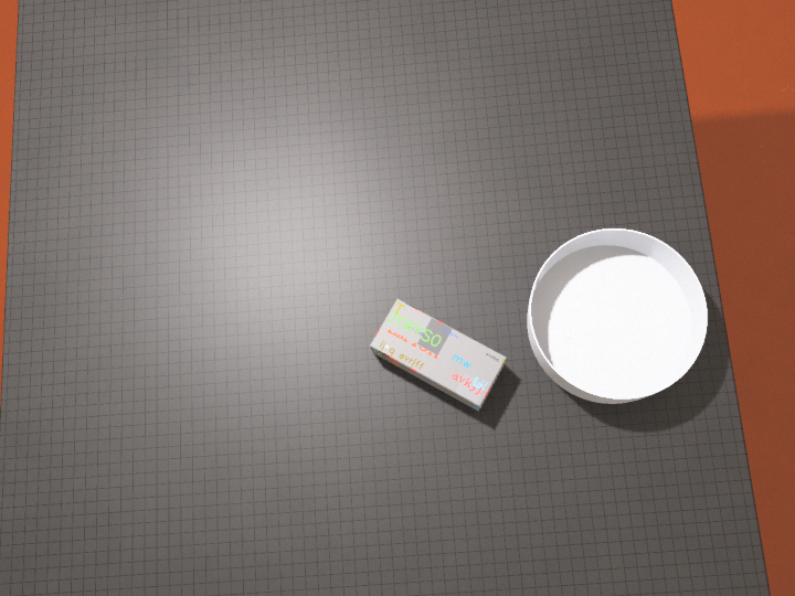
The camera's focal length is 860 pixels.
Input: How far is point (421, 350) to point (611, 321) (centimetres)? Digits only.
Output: 16
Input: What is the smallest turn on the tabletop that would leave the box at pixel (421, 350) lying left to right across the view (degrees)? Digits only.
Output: 30
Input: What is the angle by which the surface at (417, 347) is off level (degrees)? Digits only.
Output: 0
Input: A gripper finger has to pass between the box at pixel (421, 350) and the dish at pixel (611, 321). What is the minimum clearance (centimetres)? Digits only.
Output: 2
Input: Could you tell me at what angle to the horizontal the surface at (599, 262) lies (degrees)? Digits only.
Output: 0
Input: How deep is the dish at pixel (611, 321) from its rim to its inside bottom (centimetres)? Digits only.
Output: 4
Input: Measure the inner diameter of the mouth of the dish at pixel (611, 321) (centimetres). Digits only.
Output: 13
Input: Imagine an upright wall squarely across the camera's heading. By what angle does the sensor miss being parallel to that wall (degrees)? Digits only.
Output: 76
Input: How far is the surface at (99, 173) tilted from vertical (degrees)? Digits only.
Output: 90
